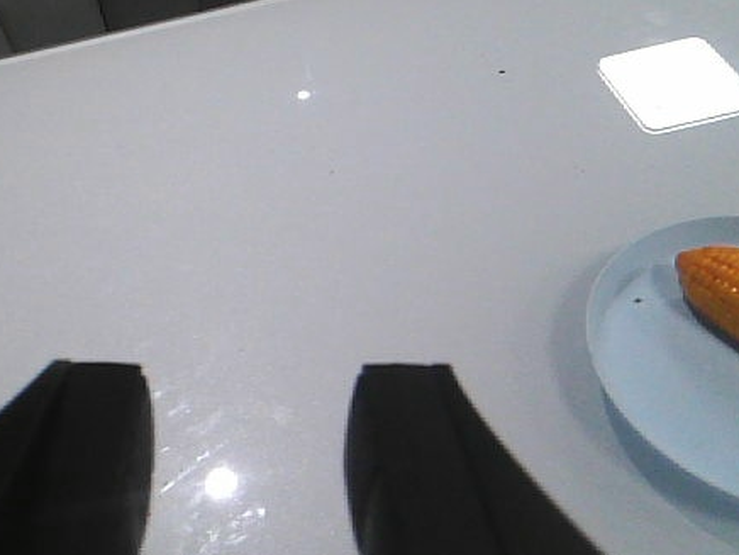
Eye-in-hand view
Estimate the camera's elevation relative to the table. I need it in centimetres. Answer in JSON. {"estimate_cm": 40.9}
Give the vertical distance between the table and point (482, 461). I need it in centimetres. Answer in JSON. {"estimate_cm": 32.3}
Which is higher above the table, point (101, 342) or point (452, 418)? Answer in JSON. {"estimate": "point (452, 418)"}
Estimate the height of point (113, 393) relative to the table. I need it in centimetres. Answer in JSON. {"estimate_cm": 32.1}
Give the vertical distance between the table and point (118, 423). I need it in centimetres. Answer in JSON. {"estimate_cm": 32.3}
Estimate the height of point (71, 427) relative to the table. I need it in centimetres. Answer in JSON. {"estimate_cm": 32.4}
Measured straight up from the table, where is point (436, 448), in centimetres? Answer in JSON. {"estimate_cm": 32.2}
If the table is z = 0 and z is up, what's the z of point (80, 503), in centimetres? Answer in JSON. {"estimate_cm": 33.0}
